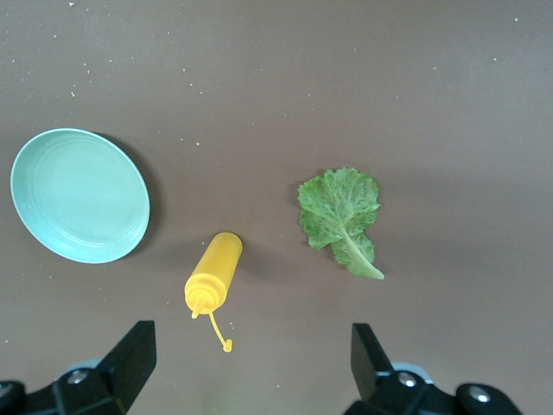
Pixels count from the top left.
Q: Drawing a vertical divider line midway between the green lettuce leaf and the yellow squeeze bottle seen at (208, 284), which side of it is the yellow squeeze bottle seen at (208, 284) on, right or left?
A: left
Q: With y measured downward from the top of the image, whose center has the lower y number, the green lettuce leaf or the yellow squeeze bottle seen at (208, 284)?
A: the green lettuce leaf
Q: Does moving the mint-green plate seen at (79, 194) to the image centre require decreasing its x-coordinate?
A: no
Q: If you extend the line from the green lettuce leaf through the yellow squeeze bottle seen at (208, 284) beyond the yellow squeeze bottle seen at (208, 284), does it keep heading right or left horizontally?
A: left
